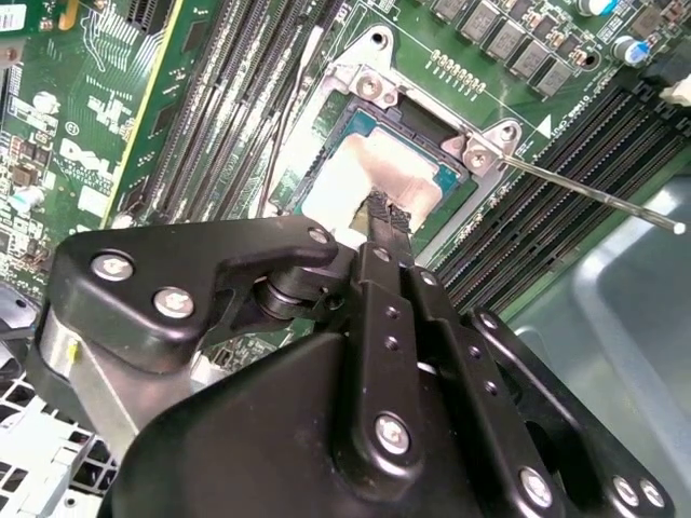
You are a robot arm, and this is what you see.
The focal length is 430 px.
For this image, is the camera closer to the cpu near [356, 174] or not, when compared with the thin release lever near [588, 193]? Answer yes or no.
No.
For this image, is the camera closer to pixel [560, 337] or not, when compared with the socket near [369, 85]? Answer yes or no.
No.
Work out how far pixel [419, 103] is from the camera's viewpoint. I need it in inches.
5.7
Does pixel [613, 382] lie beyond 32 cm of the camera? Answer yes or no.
No.
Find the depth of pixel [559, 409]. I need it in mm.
97
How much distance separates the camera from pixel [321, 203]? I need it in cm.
16.5
